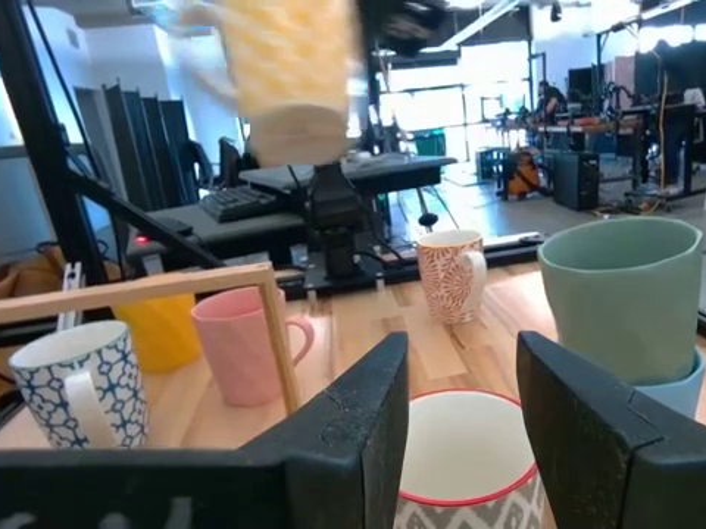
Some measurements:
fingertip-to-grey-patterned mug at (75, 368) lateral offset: left by 10.9 inches
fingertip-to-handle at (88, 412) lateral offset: left by 10.5 inches
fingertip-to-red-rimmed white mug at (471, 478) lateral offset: right by 0.4 inches
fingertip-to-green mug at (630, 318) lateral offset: right by 3.9 inches
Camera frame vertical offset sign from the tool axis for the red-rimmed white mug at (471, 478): down
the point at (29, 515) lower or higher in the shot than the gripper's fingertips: lower
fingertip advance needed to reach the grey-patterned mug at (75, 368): 8.5 inches
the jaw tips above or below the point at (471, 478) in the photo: above
